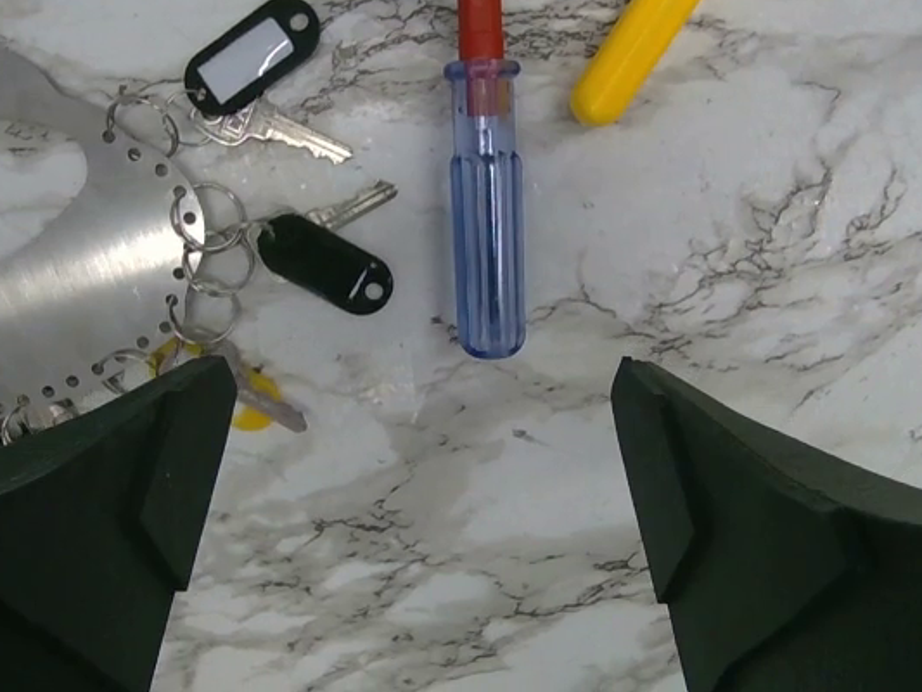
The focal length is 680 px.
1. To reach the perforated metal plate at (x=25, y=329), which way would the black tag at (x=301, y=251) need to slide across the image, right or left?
left
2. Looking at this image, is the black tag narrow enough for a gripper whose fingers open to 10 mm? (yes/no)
no
